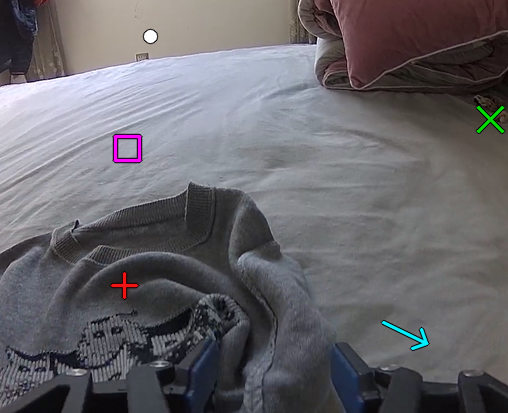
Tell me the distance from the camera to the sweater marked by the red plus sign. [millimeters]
316 mm
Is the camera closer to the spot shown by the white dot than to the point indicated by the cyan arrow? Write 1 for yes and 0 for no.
0
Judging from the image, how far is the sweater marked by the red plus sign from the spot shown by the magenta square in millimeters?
349 mm
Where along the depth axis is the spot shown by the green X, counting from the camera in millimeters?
607 mm
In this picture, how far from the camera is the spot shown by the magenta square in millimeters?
608 mm
